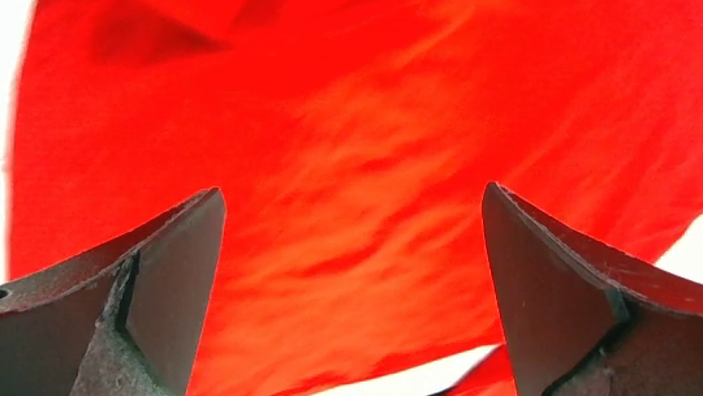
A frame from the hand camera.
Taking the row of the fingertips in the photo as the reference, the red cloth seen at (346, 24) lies above it.
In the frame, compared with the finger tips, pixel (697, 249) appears lower.
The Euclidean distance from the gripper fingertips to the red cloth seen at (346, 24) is 5 in.
